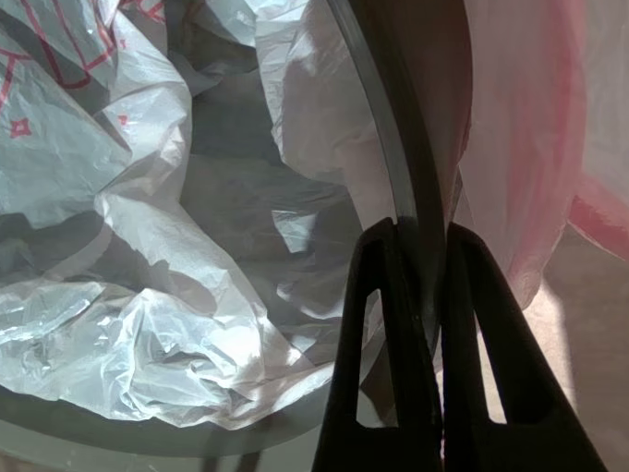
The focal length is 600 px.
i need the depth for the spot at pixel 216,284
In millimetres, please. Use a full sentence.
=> The distance from the camera to the spot at pixel 216,284 is 188 mm.
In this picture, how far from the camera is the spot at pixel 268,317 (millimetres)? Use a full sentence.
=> The range from the camera to the spot at pixel 268,317 is 184 mm.
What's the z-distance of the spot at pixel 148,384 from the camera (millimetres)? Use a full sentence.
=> The spot at pixel 148,384 is at a depth of 201 mm.
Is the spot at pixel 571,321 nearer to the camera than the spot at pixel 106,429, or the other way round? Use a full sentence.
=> Of the spot at pixel 106,429 and the spot at pixel 571,321, the lower depth value goes to the spot at pixel 106,429.
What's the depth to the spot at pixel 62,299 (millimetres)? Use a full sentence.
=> Looking through the camera, the spot at pixel 62,299 is about 207 mm away.
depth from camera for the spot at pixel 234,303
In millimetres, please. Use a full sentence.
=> The camera sees the spot at pixel 234,303 at a depth of 186 mm.
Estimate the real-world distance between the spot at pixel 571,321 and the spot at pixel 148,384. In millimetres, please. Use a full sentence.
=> The 3D distance between the spot at pixel 571,321 and the spot at pixel 148,384 comes to 392 mm.
